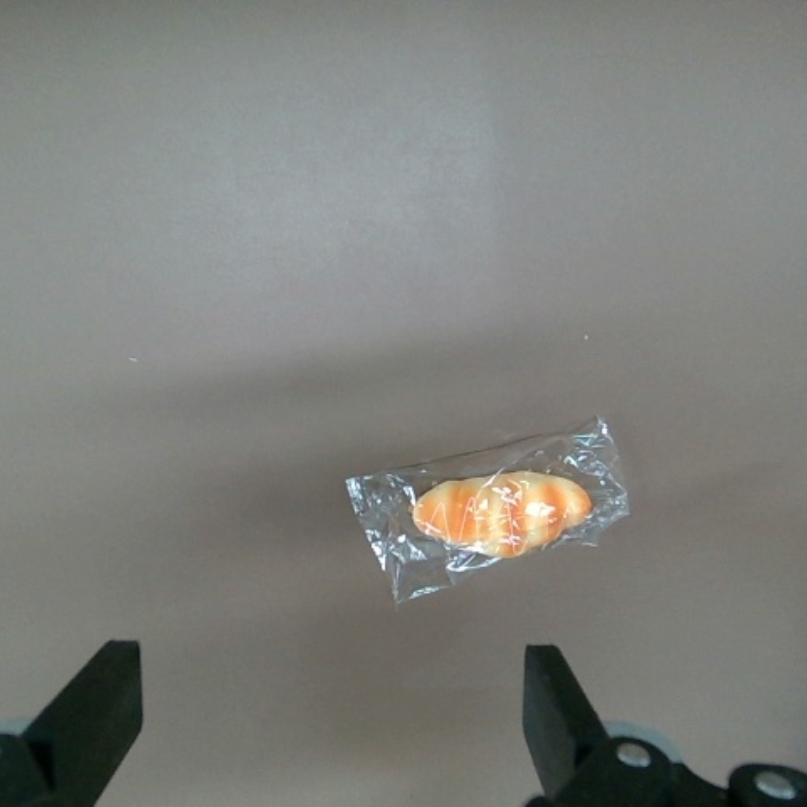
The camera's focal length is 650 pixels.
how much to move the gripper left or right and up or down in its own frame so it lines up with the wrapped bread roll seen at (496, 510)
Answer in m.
0.101 m to the right, 0.068 m down
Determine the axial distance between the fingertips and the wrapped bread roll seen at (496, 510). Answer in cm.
around 29.9 cm
